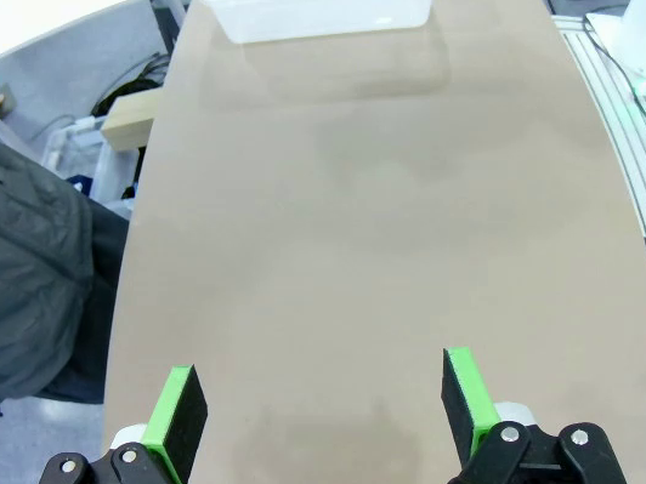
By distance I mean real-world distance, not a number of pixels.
**Please compute the straight-line distance between the spot at x=260, y=312 and the spot at x=288, y=357.**
5.4 cm.

**For this photo, is the spot at x=123, y=23 or the spot at x=385, y=462 closer to the camera?**
The spot at x=385, y=462.

**From where the camera sits, does the spot at x=166, y=462 lie nearer than the spot at x=260, y=312?**
Yep.

